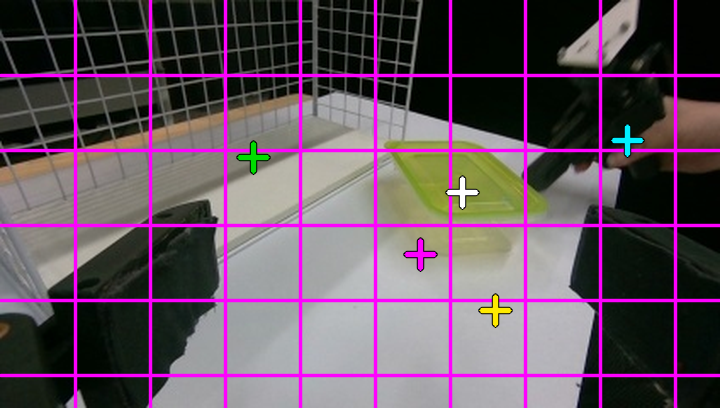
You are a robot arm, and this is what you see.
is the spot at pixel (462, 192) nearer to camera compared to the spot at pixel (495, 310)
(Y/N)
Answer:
N
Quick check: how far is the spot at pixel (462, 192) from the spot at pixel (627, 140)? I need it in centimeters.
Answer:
15.1 cm
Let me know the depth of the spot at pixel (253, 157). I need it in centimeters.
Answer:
42.4 cm
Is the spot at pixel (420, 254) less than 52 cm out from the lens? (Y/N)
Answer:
Y
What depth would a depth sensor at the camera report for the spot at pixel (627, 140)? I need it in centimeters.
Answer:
32.3 cm
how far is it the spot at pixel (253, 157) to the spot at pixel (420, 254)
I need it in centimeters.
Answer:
22.5 cm
